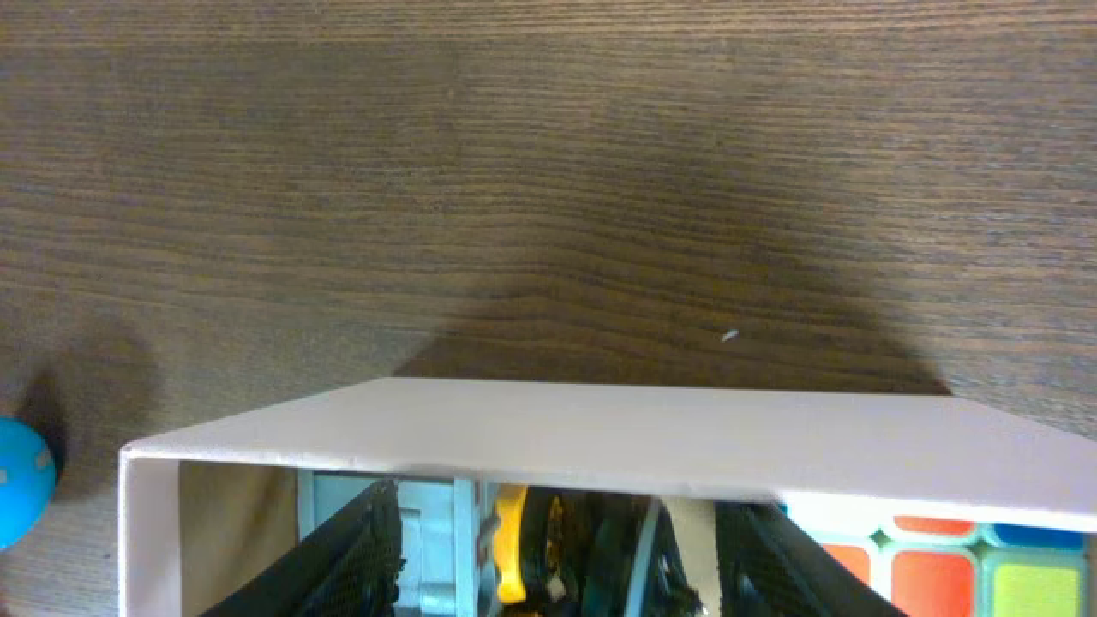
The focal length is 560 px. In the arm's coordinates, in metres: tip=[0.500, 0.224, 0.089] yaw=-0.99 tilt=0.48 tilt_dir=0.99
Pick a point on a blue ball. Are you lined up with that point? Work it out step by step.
Blue ball: at (28, 472)
Going straight down, the gripper lands at: (602, 413)
Error right in the picture ≈ -0.221 m
Error up in the picture ≈ -0.029 m
Picture right, in the arm's axes = (cos(yaw), sin(yaw)) = (cos(-0.99), sin(-0.99)) = (0.549, -0.836)
Picture up, in the arm's axes = (-sin(yaw), cos(yaw)) = (0.836, 0.549)
Move = error right × picture right + error up × picture up = -0.221 × (0.549, -0.836) + (-0.029) × (0.836, 0.549) = (-0.146, 0.169) m
Goal = tip + move = (0.500, 0.224) + (-0.146, 0.169) = (0.354, 0.393) m
Length of the move = √((-0.146)² + 0.169²) = 0.223 m
Lined up (within 0.02 m)? 0.223 ≥ 0.02, so no
